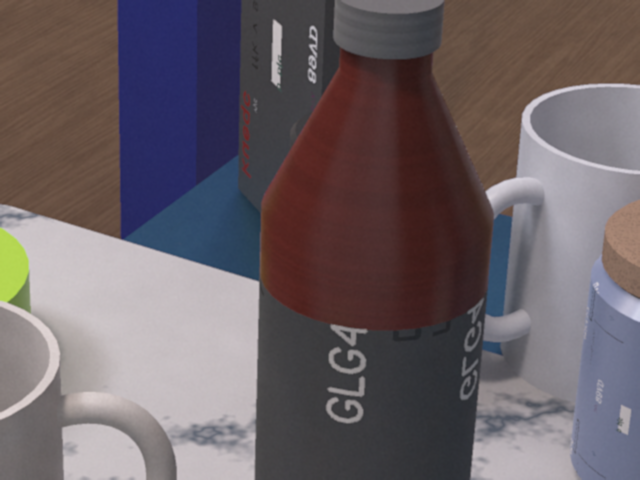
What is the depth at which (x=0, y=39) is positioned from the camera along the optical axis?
2.790 meters

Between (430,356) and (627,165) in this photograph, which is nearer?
(430,356)

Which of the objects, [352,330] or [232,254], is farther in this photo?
[232,254]

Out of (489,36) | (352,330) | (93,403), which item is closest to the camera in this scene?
(352,330)

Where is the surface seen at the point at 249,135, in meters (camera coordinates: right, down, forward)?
(-0.033, -0.050, 0.859)

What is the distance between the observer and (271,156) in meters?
0.837

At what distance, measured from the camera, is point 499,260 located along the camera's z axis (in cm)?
82.9

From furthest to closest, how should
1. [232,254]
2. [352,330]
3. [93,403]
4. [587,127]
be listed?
[232,254], [587,127], [93,403], [352,330]

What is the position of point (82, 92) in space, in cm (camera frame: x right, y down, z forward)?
(-34.3, -21.3, 261.5)

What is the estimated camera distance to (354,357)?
51.0cm

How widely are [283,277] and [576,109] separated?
0.266 meters

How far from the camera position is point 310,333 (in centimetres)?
51.2

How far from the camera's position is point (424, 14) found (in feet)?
1.593

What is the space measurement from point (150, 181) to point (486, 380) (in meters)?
1.136

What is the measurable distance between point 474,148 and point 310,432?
1.985 m

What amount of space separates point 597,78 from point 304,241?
228.9 centimetres

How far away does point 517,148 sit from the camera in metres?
2.496

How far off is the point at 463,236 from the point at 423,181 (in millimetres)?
20

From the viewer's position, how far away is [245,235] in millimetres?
842

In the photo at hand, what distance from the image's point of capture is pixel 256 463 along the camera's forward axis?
558mm

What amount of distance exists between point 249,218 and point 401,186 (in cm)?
36.7

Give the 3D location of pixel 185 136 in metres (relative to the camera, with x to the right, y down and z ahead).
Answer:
(-0.133, -0.102, 1.792)

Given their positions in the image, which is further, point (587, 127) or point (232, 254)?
point (232, 254)
